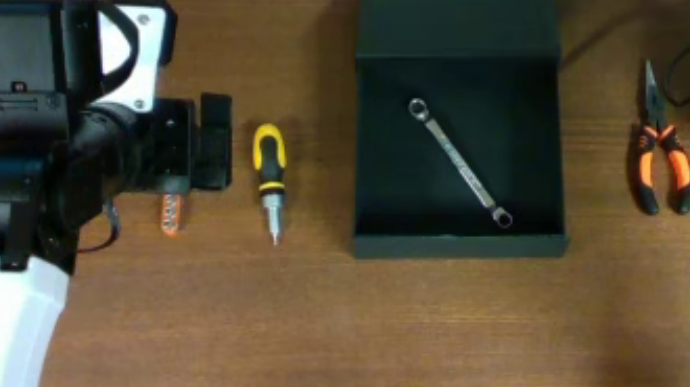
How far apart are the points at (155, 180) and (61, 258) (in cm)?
16.2
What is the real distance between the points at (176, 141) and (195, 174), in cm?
3.4
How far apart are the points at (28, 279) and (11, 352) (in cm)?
3.3
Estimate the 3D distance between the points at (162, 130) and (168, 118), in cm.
1.0
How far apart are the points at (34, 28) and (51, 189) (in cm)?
9.3
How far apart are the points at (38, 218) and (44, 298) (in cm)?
3.9
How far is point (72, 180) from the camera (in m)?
0.474
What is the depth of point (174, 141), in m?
0.630
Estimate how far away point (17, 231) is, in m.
0.444
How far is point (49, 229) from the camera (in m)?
0.461
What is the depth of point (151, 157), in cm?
62.7
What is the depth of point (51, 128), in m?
0.508
